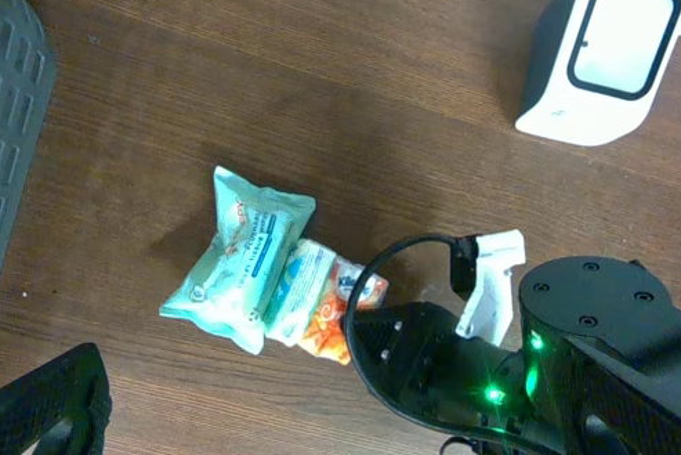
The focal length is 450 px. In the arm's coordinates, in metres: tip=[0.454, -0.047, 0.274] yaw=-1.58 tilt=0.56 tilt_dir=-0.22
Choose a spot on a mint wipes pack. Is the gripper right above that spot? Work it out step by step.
Mint wipes pack: at (221, 298)
Going straight down, the gripper lands at: (287, 282)
Error right in the image ≈ -0.047 m
Error up in the image ≈ -0.010 m
Image right, in the arm's axes = (cos(yaw), sin(yaw)) = (cos(-1.58), sin(-1.58)) = (-0.009, -1.000)
Image up, in the arm's axes = (-sin(yaw), cos(yaw)) = (1.000, -0.009)
Move = error right × image right + error up × image up = -0.047 × (-0.009, -1.000) + (-0.010) × (1.000, -0.009) = (-0.010, 0.047) m
Goal = tip + move = (0.454, -0.047) + (-0.010, 0.047) = (0.444, 0.000) m
Distance to move = √((-0.010)² + 0.047²) = 0.048 m
Lined up (within 0.02 m)? 0.048 ≥ 0.02, so no
